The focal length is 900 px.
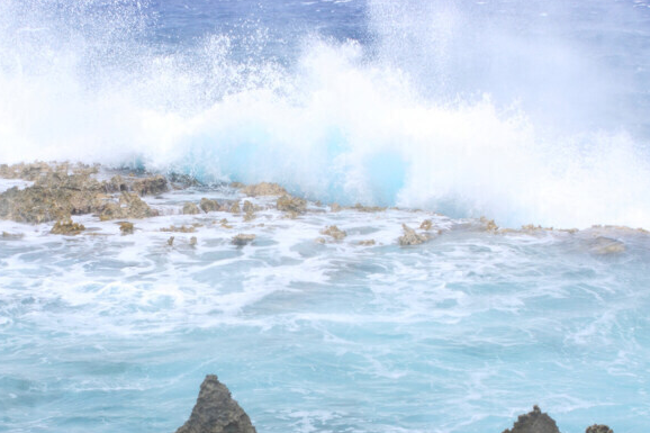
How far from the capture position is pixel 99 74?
20164mm

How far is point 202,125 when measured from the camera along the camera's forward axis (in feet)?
56.7

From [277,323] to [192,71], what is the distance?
1252 centimetres

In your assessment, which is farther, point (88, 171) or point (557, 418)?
point (88, 171)

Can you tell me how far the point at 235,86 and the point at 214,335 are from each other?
36.3 ft

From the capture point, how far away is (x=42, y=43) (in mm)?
21614

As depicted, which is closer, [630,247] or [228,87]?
[630,247]

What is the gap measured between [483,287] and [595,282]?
4.23 ft

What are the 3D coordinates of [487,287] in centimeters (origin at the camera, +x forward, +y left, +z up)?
(983, -174, -77)

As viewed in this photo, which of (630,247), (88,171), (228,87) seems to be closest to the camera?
(630,247)

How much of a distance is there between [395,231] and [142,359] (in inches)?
214

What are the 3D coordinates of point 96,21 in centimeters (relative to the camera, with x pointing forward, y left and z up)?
(2890, 745, 632)

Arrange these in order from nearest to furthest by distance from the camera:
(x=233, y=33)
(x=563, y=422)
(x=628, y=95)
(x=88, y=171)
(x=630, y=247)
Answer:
(x=563, y=422) → (x=630, y=247) → (x=88, y=171) → (x=628, y=95) → (x=233, y=33)

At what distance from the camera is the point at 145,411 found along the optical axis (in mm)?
6501

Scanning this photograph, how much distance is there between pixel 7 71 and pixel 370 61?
8.62 m

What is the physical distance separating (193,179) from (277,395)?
9.25 meters

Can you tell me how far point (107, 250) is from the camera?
10707 millimetres

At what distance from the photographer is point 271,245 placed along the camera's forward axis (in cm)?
1119

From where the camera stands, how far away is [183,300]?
356 inches

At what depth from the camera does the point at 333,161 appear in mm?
16274

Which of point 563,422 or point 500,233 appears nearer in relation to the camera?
point 563,422

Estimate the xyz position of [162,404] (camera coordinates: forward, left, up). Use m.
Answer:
(6.63, 1.23, -1.42)

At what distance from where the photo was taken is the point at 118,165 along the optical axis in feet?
53.5
